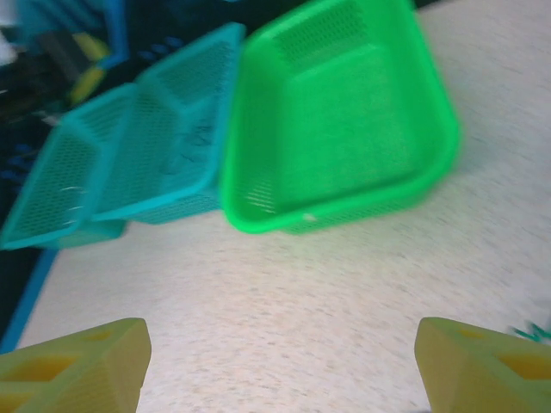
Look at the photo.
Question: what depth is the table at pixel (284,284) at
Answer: Roughly 424 millimeters

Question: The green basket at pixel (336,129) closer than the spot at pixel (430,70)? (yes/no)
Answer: No

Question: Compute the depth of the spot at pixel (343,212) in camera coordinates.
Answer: Roughly 329 millimeters

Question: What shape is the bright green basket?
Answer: It is rectangular with rounded corners.

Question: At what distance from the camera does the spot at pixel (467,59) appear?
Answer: Roughly 448 millimeters

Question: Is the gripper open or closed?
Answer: It is open.

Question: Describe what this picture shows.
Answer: A wrist or gripper camera looks down at a pale speckled surface with plastic baskets in a row, and yellowish gripper fingers at the bottom corners.

